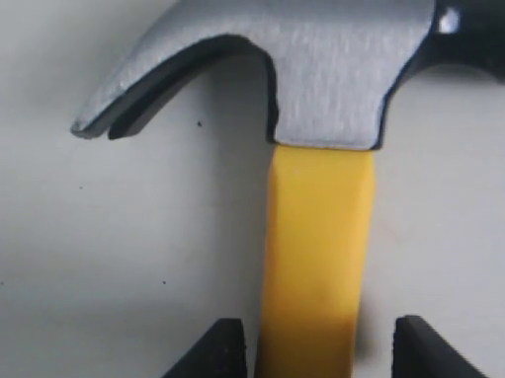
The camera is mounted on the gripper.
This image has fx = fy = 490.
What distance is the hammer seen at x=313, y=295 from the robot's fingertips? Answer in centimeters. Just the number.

2.0

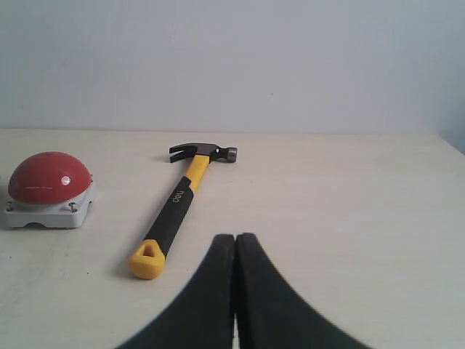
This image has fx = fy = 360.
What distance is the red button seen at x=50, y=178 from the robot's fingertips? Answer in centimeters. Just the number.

34.9

